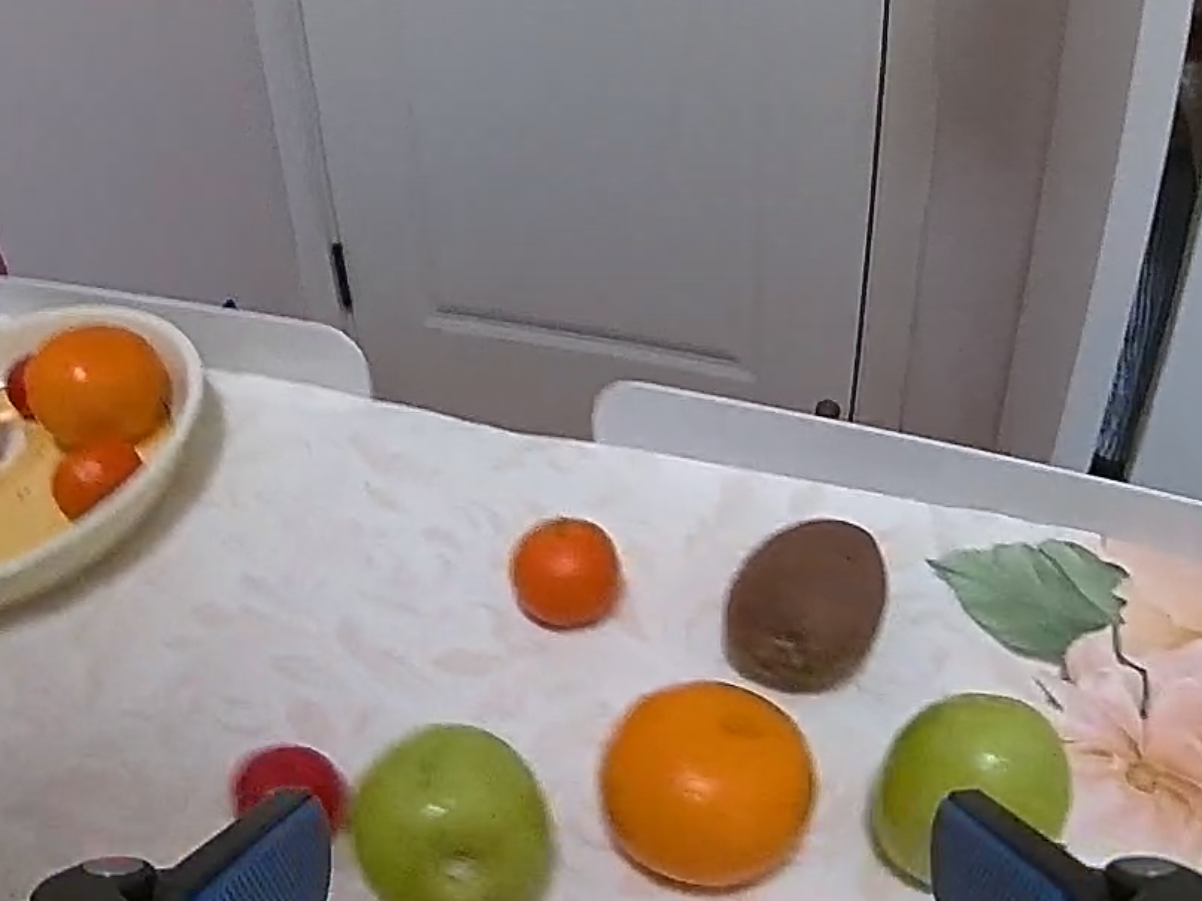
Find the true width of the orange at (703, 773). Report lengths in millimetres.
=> 56 millimeters
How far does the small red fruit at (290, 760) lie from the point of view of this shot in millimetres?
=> 303 millimeters
